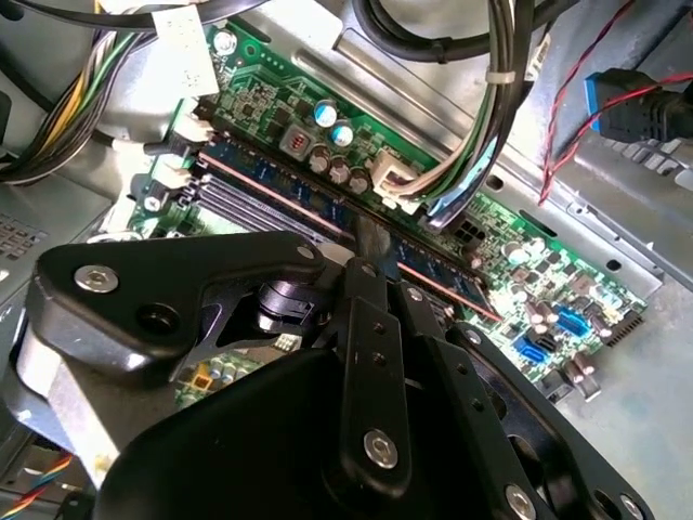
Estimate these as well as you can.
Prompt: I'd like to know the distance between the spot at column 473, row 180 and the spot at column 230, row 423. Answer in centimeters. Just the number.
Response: 12.3

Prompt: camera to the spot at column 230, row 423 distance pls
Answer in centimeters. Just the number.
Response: 6.3

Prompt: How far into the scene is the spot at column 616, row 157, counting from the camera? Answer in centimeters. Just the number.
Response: 16.2

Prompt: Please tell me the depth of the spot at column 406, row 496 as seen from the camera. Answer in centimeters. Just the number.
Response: 6.3

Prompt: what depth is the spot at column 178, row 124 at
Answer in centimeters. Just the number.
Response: 15.1

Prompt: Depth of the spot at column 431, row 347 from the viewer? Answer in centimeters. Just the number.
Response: 9.6

